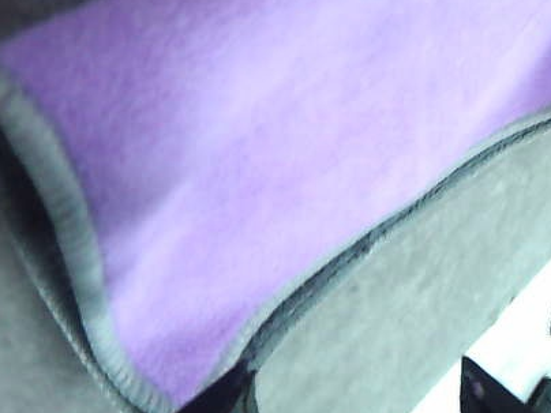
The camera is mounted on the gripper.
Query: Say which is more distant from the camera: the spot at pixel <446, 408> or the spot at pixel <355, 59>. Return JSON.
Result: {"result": "spot at pixel <446, 408>"}
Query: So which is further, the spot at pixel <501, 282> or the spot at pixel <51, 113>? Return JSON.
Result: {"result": "spot at pixel <501, 282>"}
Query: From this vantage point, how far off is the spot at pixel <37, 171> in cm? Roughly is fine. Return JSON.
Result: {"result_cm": 11}
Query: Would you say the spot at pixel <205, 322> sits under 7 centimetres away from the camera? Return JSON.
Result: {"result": false}
